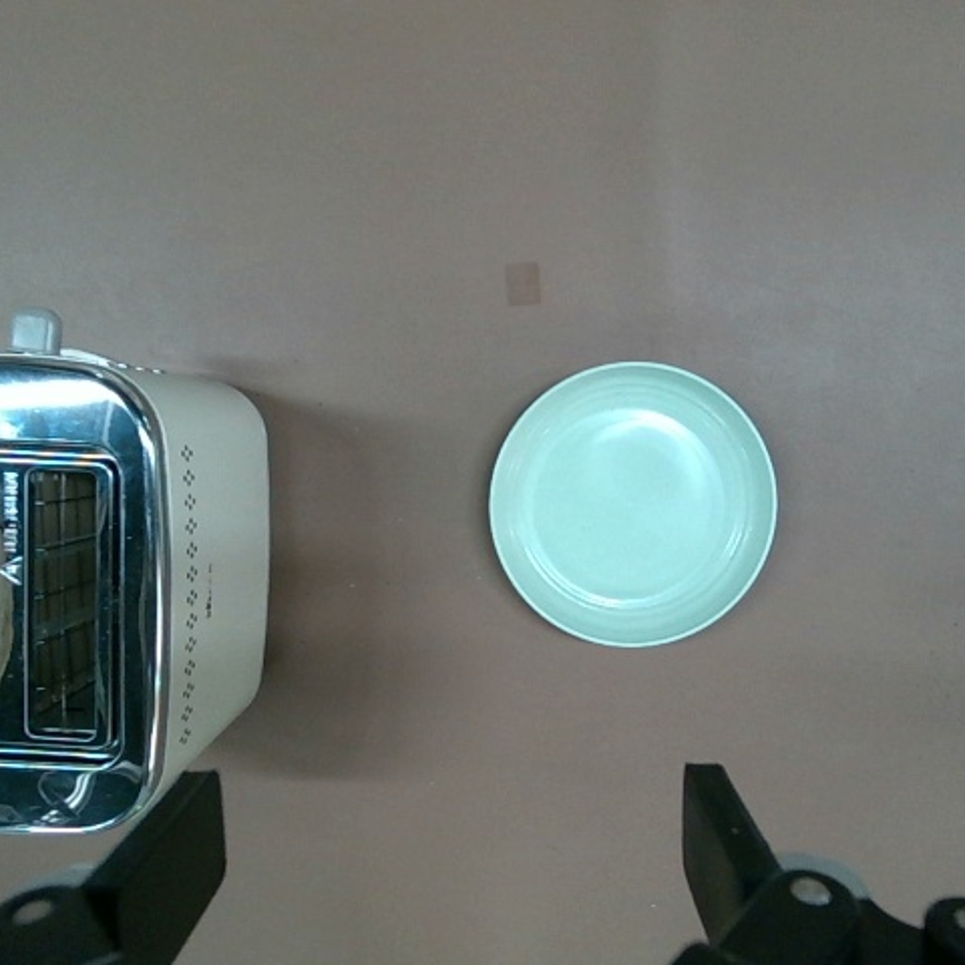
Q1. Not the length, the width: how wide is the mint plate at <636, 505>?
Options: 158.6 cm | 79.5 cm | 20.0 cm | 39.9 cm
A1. 20.0 cm

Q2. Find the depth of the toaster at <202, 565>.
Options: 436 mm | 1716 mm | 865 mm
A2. 436 mm

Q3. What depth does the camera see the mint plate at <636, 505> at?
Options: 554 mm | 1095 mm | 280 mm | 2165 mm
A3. 554 mm

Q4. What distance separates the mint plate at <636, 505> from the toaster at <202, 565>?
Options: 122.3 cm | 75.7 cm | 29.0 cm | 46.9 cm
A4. 29.0 cm

